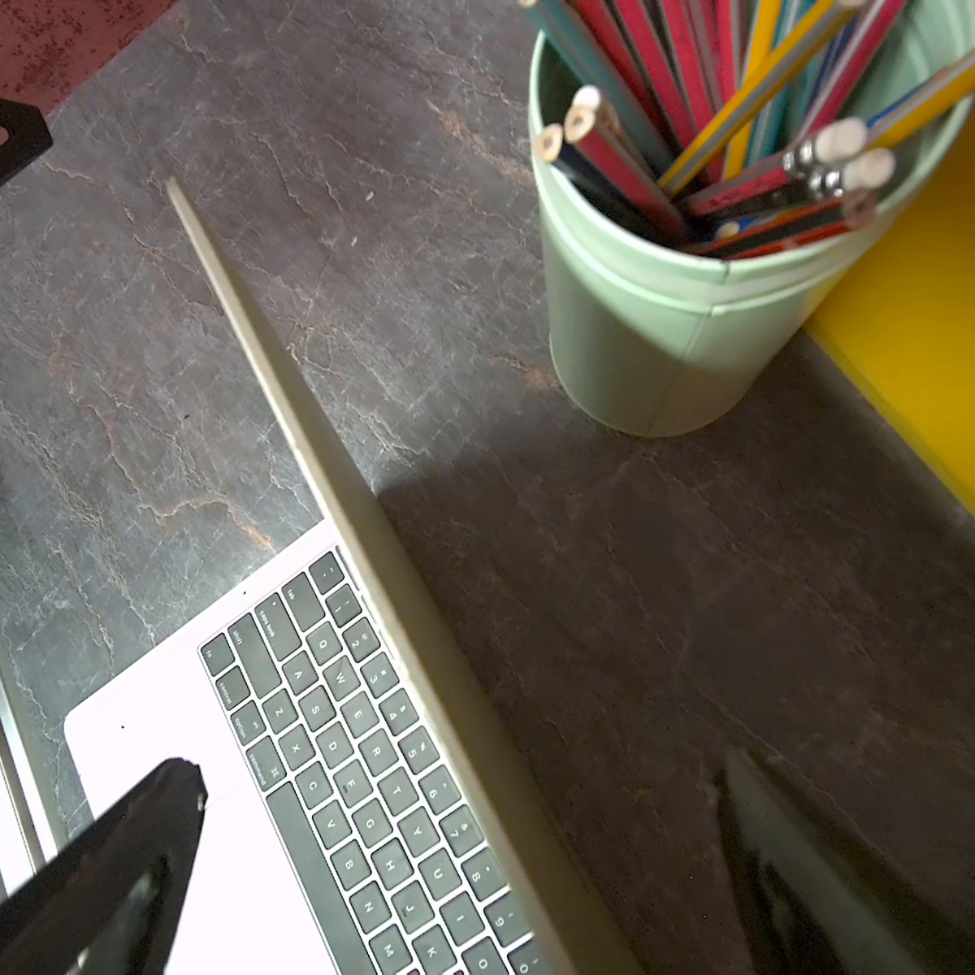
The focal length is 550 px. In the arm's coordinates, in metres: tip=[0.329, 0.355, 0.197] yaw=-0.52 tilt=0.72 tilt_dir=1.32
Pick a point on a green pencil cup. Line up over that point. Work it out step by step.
Green pencil cup: at (673, 327)
Spot straight below the gripper: (538, 676)
Error right in the image ≈ 0.052 m
Error up in the image ≈ 0.104 m
Image right, in the arm's axes = (cos(yaw), sin(yaw)) = (cos(-0.52), sin(-0.52)) = (0.868, -0.497)
Image up, in the arm's axes = (-sin(yaw), cos(yaw)) = (0.497, 0.868)
Move = error right × image right + error up × image up = 0.052 × (0.868, -0.497) + 0.104 × (0.497, 0.868) = (0.097, 0.064) m
Goal = tip + move = (0.329, 0.355) + (0.097, 0.064) = (0.426, 0.419) m
Distance to move = √(0.097² + 0.064²) = 0.116 m
Lined up to begin with (within 0.02 m)? 0.116 ≥ 0.02, so no
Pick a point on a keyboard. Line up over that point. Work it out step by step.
Keyboard: at (413, 902)
Spot straight below the gripper: (538, 676)
Error right in the image ≈ -0.061 m
Error up in the image ≈ -0.095 m
Image right, in the arm's axes = (cos(yaw), sin(yaw)) = (cos(-0.52), sin(-0.52)) = (0.868, -0.497)
Image up, in the arm's axes = (-sin(yaw), cos(yaw)) = (0.497, 0.868)
Move = error right × image right + error up × image up = -0.061 × (0.868, -0.497) + (-0.095) × (0.497, 0.868) = (-0.100, -0.052) m
Goal = tip + move = (0.329, 0.355) + (-0.100, -0.052) = (0.229, 0.303) m
Distance to move = √((-0.100)² + (-0.052)²) = 0.113 m
Lined up to begin with (within 0.02 m)? 0.113 ≥ 0.02, so no
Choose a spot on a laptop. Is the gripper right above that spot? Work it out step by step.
Laptop: at (386, 858)
Spot straight below the gripper: (538, 676)
Error right in the image ≈ -0.074 m
Error up in the image ≈ -0.079 m
Image right, in the arm's axes = (cos(yaw), sin(yaw)) = (cos(-0.52), sin(-0.52)) = (0.868, -0.497)
Image up, in the arm's axes = (-sin(yaw), cos(yaw)) = (0.497, 0.868)
Move = error right × image right + error up × image up = -0.074 × (0.868, -0.497) + (-0.079) × (0.497, 0.868) = (-0.103, -0.032) m
Goal = tip + move = (0.329, 0.355) + (-0.103, -0.032) = (0.226, 0.323) m
Distance to move = √((-0.103)² + (-0.032)²) = 0.108 m
Lined up (within 0.02 m)? 0.108 ≥ 0.02, so no
